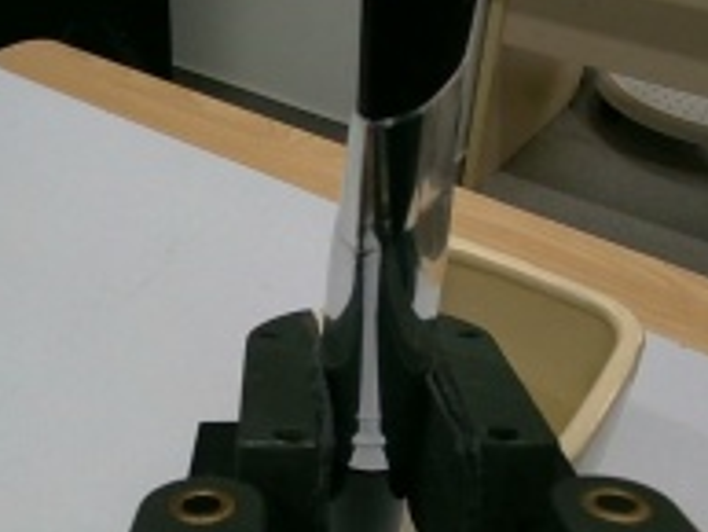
Input: What's the camera depth reading for the makeup brush seen at (401, 166)? (in cm) No need to be exact.
Output: 7 centimeters
Input: What distance is the point at (570, 93) from the camera at? (in cm) No need to be exact.
Output: 203 centimeters
Input: Seen from the camera, which is farther off, the point at (163, 122) or the point at (640, 108)?
Output: the point at (640, 108)
Input: Which is further off, the point at (86, 9) or the point at (357, 335)?
Output: the point at (86, 9)
Input: Which is nearer in depth, the point at (398, 174) or the point at (119, 152)?
Output: the point at (398, 174)
Input: How long would a straight line from the point at (640, 108) to the makeup brush seen at (401, 166) be? (in cm) No need to be exact.
Output: 191 centimeters
